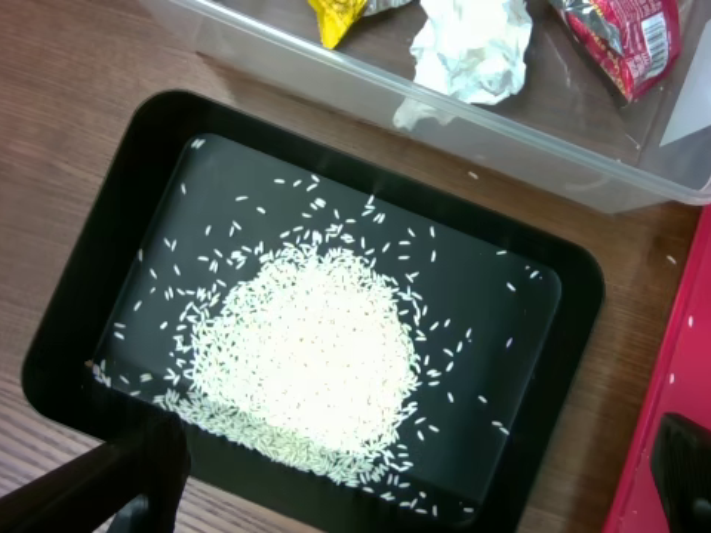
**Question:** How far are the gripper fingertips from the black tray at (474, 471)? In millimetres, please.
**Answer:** 210 millimetres

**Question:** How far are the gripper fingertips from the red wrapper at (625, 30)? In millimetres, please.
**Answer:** 248 millimetres

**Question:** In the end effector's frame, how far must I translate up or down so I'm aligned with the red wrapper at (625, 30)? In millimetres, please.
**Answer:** up: 74 millimetres

